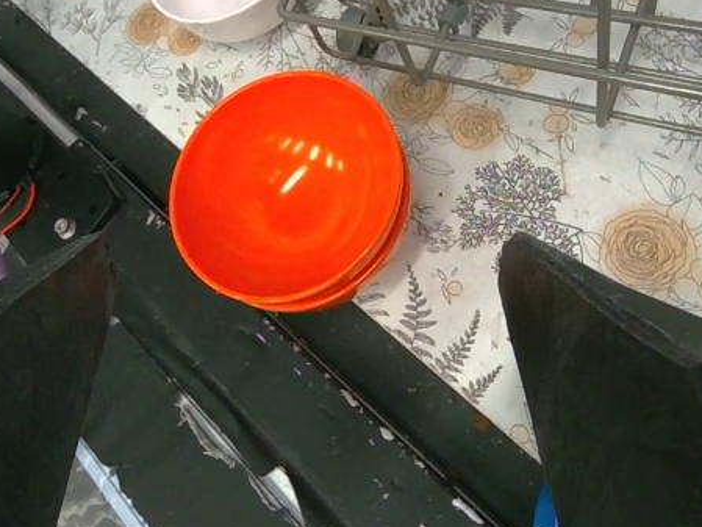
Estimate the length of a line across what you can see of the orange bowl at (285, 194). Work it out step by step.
True size ≈ 11.3 cm
Edge pixels: (174, 236), (397, 140)
Size in the image = √((397 − 174)² + (236 − 140)²) = 243 px
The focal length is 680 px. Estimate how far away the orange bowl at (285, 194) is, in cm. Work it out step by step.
Depth = focal length × true size / size in the image = 680 × 11.3 / 243 = 31.6 cm
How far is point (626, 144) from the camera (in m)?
0.337
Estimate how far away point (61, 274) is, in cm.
12.0
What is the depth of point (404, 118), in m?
0.389
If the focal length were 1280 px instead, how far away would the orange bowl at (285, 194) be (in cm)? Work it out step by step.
Depth = focal length × true size / size in the image = 1280 × 11.3 / 243 = 59.5 cm
